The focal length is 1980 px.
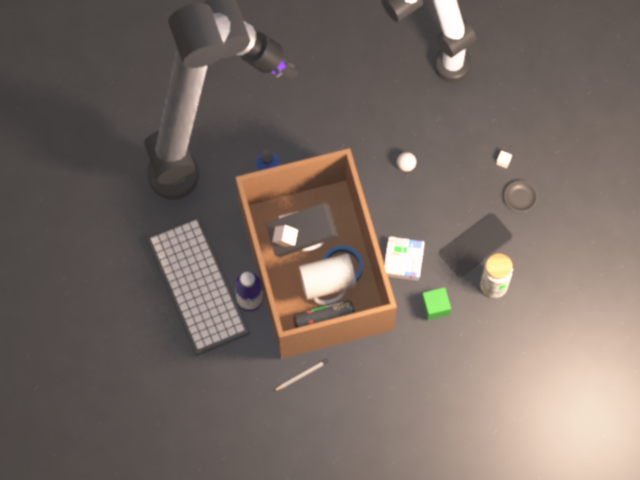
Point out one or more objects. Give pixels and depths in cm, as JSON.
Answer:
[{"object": "cube", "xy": [436, 304], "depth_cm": 437.3}]

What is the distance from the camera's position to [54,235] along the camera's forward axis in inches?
176.46

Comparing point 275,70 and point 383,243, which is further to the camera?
point 383,243

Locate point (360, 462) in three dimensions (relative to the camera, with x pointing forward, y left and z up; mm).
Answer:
(4308, -88, -485)

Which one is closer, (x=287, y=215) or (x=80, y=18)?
(x=287, y=215)

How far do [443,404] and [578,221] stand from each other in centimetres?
53.1

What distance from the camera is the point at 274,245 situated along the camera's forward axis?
171.97 inches

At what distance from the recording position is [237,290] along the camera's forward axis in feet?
14.19

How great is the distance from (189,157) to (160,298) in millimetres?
325

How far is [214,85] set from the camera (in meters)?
4.60

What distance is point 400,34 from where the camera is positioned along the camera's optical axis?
464.4 cm

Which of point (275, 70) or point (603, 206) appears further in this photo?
point (603, 206)

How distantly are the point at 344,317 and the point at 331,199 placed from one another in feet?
1.22

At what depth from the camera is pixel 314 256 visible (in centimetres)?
446.1

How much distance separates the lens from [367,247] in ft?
14.52

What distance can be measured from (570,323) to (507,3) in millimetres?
797

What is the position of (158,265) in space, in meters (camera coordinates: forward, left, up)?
(4.443, 0.363, -0.057)

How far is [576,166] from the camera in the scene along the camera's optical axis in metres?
4.53
